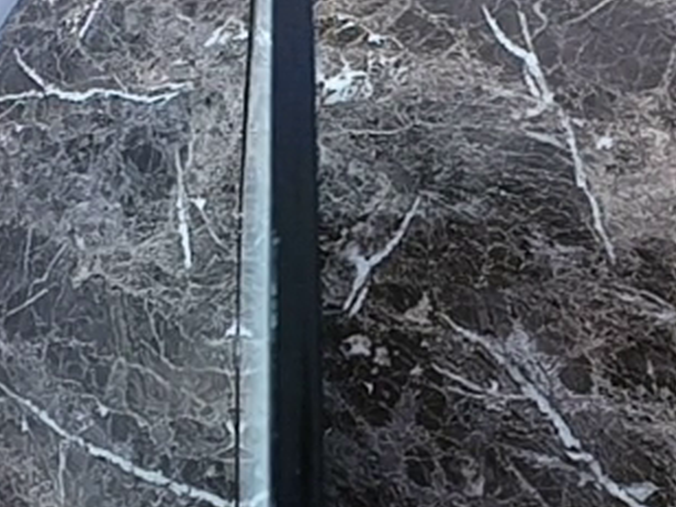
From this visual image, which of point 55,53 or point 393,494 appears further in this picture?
point 55,53

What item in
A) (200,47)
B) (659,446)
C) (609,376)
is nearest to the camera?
(659,446)

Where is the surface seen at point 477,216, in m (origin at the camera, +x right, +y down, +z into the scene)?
(0.070, -0.019, 0.372)

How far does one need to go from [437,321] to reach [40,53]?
43.2 centimetres

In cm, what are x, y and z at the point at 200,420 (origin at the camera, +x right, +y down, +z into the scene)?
(-7.5, 9.1, 39.9)

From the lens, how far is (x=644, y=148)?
13.62 inches

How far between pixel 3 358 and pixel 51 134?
17.6 cm

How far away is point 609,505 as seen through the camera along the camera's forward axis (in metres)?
0.297

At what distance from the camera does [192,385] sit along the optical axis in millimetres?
410

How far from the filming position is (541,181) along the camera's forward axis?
1.193 feet

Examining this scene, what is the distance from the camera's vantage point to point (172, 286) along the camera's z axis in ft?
1.443

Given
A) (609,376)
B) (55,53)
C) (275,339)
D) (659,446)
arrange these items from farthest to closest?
(55,53) > (609,376) > (659,446) > (275,339)

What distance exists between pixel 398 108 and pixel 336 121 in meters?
0.038

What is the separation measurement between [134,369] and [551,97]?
0.281m

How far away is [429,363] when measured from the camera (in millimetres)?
356

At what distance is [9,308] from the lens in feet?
1.640

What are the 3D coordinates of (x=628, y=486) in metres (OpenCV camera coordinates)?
(0.126, 0.098, 0.296)

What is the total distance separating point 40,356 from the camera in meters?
0.469

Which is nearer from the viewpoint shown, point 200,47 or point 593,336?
point 593,336

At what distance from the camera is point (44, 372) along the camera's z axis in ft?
1.517

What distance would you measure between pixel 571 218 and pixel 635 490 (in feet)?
0.428

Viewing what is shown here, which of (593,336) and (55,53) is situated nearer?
(593,336)

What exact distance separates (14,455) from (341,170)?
0.281 m
